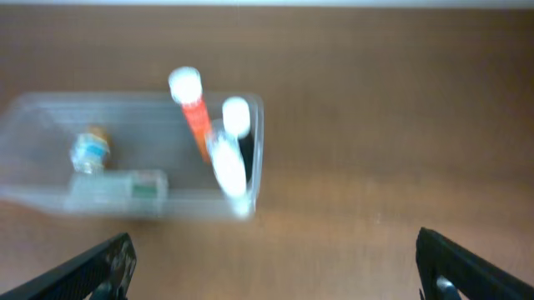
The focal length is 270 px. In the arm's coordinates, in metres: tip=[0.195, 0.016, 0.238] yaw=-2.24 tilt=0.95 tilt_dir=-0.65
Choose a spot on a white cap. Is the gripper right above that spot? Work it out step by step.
White cap: pixel (236, 112)
Spot straight below the gripper: (271, 287)
Gap right in the picture ~ -0.036 m
Gap up in the picture ~ 0.165 m
Picture right, in the arm's axes = (cos(yaw), sin(yaw)) = (cos(-2.24), sin(-2.24)) = (-0.620, -0.784)
Picture up, in the arm's axes = (-sin(yaw), cos(yaw)) = (0.784, -0.620)
Move = gap right * picture right + gap up * picture up = -0.036 * (-0.620, -0.784) + 0.165 * (0.784, -0.620) = (0.152, -0.074) m
Target = tip + move = (0.195, 0.016) + (0.152, -0.074) = (0.347, -0.058) m
Distance to move = sqrt(0.152**2 + (-0.074)**2) = 0.169 m
Lined up (within 0.02 m)? 0.169 >= 0.02, so no
